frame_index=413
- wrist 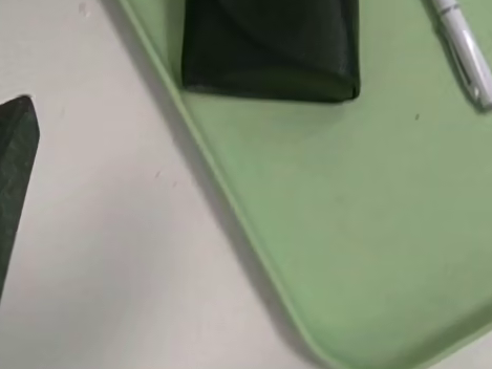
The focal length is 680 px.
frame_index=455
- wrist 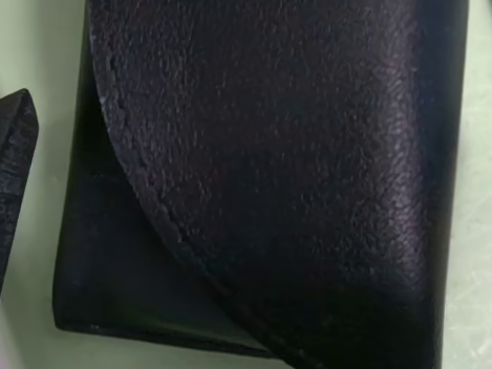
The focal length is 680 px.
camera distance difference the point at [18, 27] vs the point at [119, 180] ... 2.2 cm
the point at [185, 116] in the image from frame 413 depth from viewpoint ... 28.0 cm
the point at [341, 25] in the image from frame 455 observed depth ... 11.1 cm
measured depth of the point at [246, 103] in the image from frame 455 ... 11.2 cm
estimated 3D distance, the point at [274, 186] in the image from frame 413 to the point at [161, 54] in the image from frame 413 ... 7.6 cm
